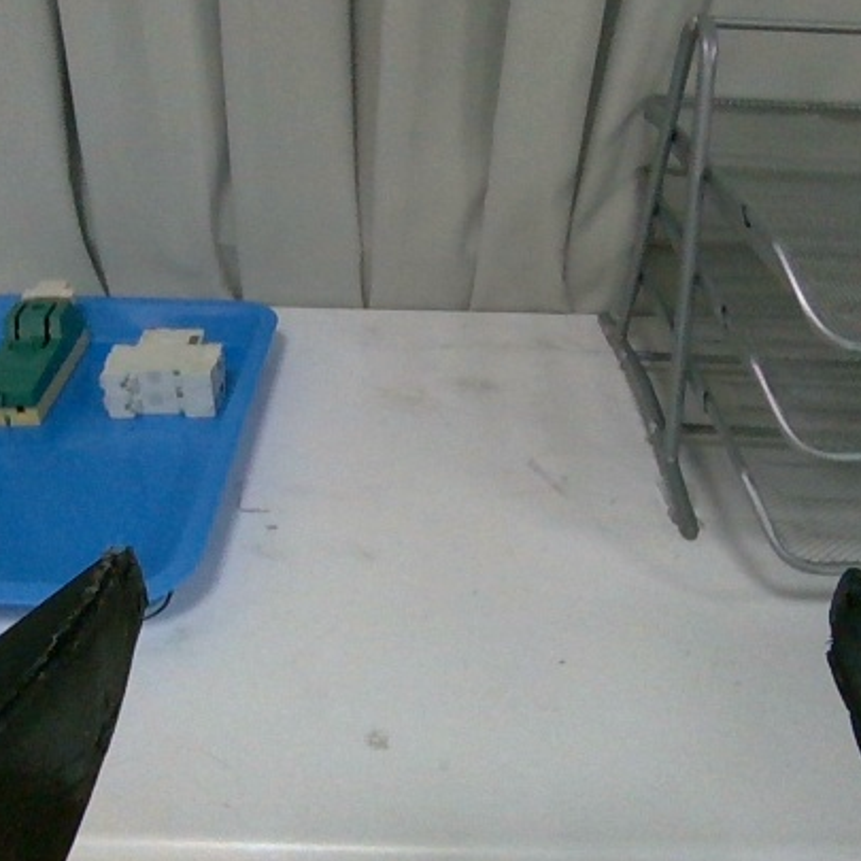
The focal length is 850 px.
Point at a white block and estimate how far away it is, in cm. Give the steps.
Location: (164, 375)
Endpoints: (100, 373), (224, 373)
Span in pixels = 224 - 100 = 124 px
Physical span ≈ 8.1 cm
Depth = focal length × physical span / span in pixels = 850 × 8.1 / 124 = 55.5 cm
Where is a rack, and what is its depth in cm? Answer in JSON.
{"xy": [687, 285], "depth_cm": 49.4}
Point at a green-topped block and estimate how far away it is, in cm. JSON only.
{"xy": [26, 360], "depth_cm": 59.1}
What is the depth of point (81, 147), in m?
0.651
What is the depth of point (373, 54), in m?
0.609
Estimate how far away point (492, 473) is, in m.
0.545
